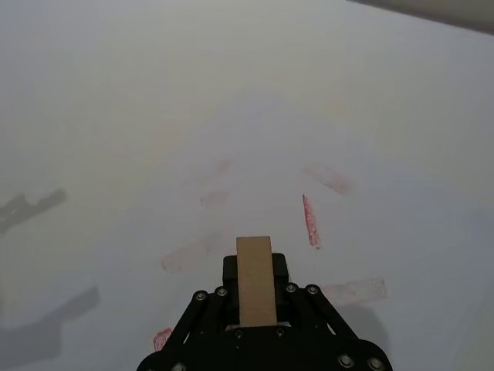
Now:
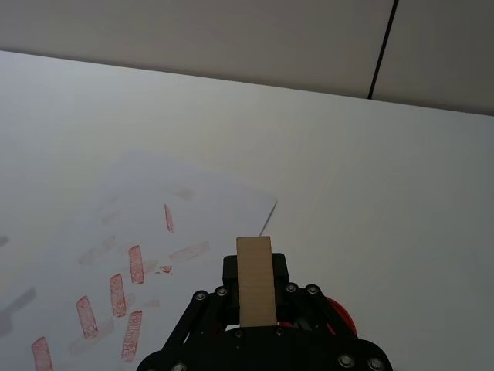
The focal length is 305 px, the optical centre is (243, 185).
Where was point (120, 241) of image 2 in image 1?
[228, 244]
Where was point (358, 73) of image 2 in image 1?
out of view
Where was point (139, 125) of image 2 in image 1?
[259, 64]
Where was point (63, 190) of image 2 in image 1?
[144, 143]
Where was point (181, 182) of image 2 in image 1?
[329, 164]
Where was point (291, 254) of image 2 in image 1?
out of view
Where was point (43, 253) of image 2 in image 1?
[109, 235]
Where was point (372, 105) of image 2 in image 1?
out of view
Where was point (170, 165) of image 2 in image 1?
[311, 133]
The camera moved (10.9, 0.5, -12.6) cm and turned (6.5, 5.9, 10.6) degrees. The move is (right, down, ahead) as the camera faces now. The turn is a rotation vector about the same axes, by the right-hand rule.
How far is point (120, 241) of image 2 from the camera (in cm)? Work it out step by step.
Match in image 1: (228, 244)
Lens distortion: small
With the camera's turn undone = (228, 244) rotated by (-6.5, -5.9, -10.6) degrees = (210, 286)
Disparity in x = 210 − 120 = 90 px
Pixels from centre = 210 − 243 = -33 px
Depth = (focal length × move right − pixels from centre × move ahead) ÷ disparity = (305 × 10.9 − (-33) × (-12.6)) ÷ 90 = (3324.5 − 415.8) ÷ 90 = 2908.7 ÷ 90 = 32.3 cm
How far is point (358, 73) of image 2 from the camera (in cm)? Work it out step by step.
Match in image 1: out of view, so can't triangulate
Depth ≈ 36.0 cm
